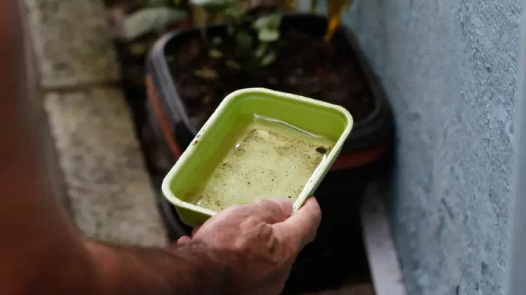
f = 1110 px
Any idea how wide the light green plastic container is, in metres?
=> 0.130 metres.
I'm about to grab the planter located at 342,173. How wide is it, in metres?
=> 0.310 metres.
